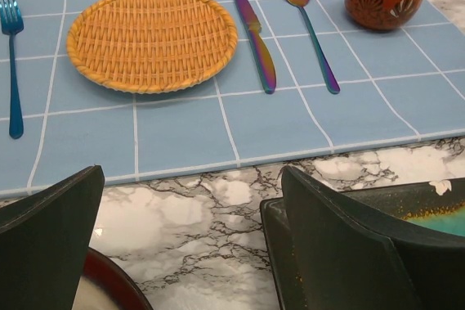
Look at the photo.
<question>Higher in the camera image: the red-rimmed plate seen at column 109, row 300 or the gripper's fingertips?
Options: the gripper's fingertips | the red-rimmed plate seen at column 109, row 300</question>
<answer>the gripper's fingertips</answer>
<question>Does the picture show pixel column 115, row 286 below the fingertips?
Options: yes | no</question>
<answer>yes</answer>
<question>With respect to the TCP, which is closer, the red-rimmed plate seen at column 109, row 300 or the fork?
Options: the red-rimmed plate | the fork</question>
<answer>the red-rimmed plate</answer>
